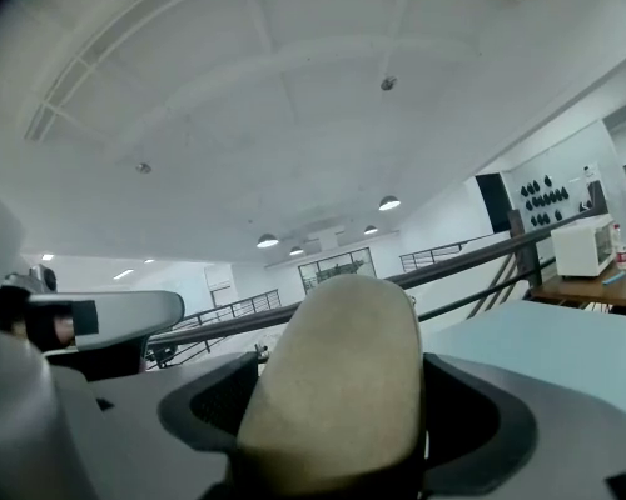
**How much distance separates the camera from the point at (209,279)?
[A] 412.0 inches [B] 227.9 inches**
[B] 227.9 inches

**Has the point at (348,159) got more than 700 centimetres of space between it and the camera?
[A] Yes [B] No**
[B] No

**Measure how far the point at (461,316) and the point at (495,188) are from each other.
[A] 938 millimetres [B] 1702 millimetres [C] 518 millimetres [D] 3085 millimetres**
[D] 3085 millimetres

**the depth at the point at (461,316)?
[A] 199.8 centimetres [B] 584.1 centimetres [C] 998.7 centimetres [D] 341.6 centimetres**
[A] 199.8 centimetres

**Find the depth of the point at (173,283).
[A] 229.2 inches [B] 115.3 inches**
[A] 229.2 inches

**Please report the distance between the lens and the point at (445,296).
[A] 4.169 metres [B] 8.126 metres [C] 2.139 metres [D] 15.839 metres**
[C] 2.139 metres

